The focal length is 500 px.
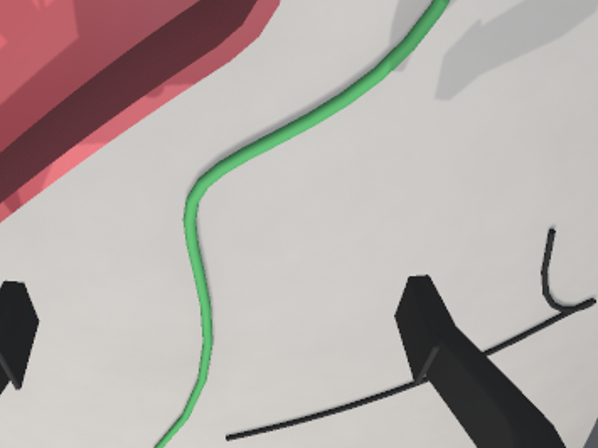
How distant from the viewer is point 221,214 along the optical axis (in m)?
0.189

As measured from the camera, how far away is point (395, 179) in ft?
0.630

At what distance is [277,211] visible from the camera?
0.631ft

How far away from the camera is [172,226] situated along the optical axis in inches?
7.41

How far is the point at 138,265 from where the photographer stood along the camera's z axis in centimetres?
19.8

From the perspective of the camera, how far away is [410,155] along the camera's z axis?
186mm

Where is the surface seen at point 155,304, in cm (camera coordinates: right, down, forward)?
(-6.4, 3.6, 21.5)

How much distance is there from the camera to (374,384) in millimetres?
295

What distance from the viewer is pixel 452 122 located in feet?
0.587

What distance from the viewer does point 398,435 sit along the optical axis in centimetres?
35.6
